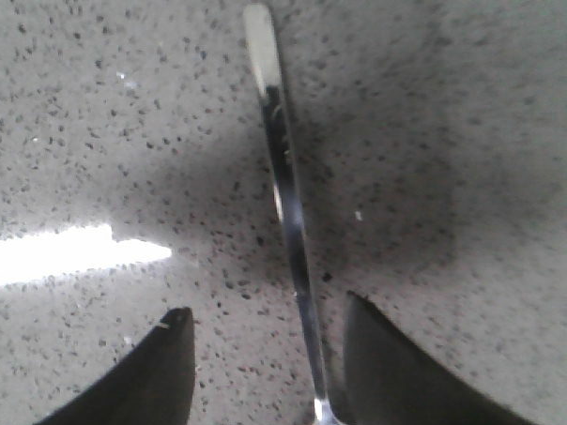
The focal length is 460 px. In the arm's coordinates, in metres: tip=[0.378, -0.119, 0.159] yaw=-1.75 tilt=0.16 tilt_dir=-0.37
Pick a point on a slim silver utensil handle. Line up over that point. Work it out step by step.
Slim silver utensil handle: at (263, 33)
Going straight down, the gripper lands at: (269, 277)
Offset right in the picture ≈ 0.000 m
Offset up in the picture ≈ 0.081 m
Picture right, in the arm's axes = (cos(yaw), sin(yaw)) = (cos(-1.75), sin(-1.75)) = (-0.178, -0.984)
Picture up, in the arm's axes = (-sin(yaw), cos(yaw)) = (0.984, -0.178)
Move = offset right × picture right + offset up × picture up = 0.000 × (-0.178, -0.984) + 0.081 × (0.984, -0.178) = (0.080, -0.014) m
Target = tip + move = (0.378, -0.119) + (0.080, -0.014) = (0.458, -0.133) m
Length of the move = √(0.080² + (-0.014)²) = 0.081 m
Lined up before the move (within 0.02 m)? 0.081 ≥ 0.02, so no
